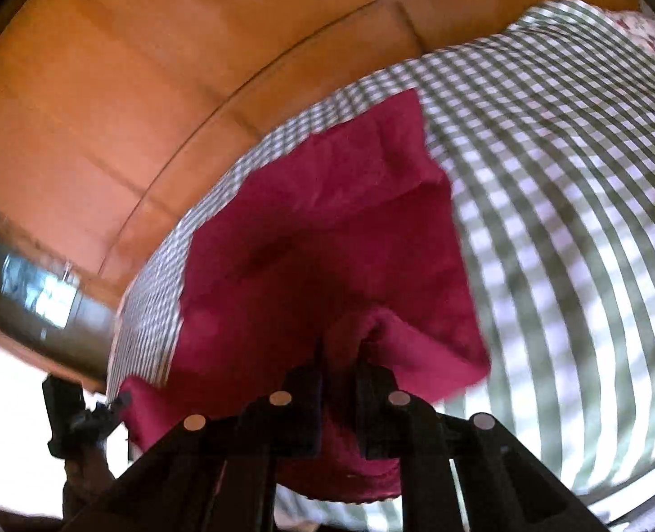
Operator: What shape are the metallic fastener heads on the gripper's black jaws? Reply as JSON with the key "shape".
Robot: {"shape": "round"}
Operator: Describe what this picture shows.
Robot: A black gripper is at a crumpled dark red cloth lying on a green and white checked fabric, with an orange-brown surface beside it.
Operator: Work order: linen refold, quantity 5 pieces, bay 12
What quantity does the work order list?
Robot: The work order lists 5 pieces.
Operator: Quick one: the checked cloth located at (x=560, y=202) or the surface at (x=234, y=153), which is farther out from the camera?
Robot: the surface at (x=234, y=153)
